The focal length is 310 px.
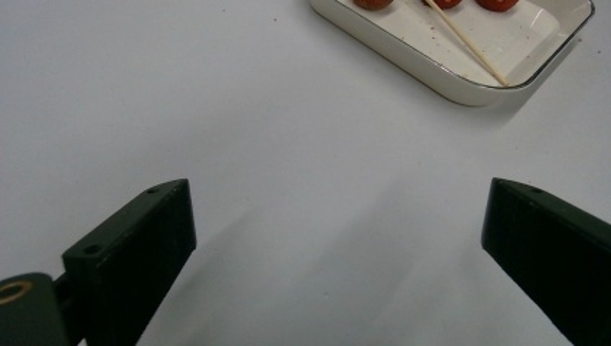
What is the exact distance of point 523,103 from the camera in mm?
171

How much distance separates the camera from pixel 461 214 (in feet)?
0.43

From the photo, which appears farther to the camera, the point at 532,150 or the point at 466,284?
the point at 532,150

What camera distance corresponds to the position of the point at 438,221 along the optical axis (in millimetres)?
128

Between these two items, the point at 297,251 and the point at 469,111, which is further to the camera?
the point at 469,111

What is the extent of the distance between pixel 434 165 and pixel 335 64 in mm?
77

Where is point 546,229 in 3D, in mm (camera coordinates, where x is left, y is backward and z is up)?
(-54, -70, -13)

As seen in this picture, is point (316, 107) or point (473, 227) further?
point (316, 107)

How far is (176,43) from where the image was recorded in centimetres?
17.1

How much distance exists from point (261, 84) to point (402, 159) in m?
0.08

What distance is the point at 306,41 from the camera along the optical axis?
7.17 inches

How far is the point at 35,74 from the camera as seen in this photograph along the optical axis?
15.1 centimetres

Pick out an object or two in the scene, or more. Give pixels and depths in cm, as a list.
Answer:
- skewer (469, 43): 18.8 cm

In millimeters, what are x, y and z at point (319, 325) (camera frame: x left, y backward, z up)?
(-4, -104, -51)

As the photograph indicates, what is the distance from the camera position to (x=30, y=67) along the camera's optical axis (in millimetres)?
153

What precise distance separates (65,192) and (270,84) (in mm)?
100

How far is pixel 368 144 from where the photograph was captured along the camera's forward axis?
146 millimetres

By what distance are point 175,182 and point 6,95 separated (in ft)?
0.40
